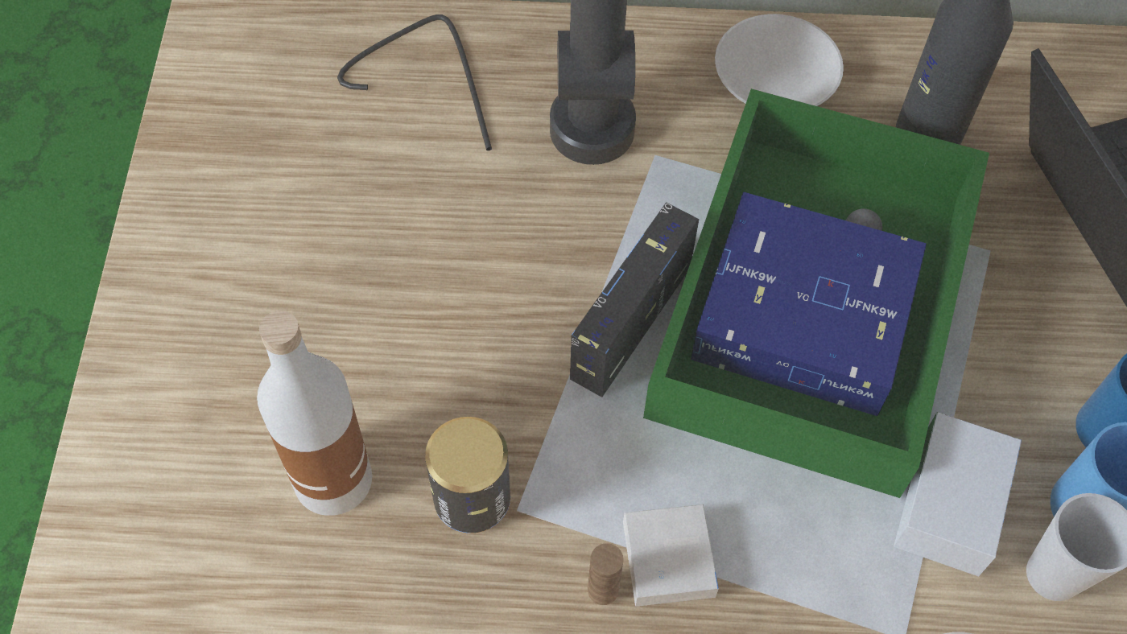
1. How far is the cylinder at (604, 574) located from the bottle at (311, 421)?
0.9 ft
2. Range to the cylinder at (604, 574)?
3.8 ft
3. The bottle at (311, 421) and the box at (633, 299): which one is nearer to the camera?
The bottle
4. Am I right that point (859, 177) is closer to the camera than point (320, 439), or not?
No
5. Check: point (747, 261) nearer than 8.6 ft to camera?
Yes
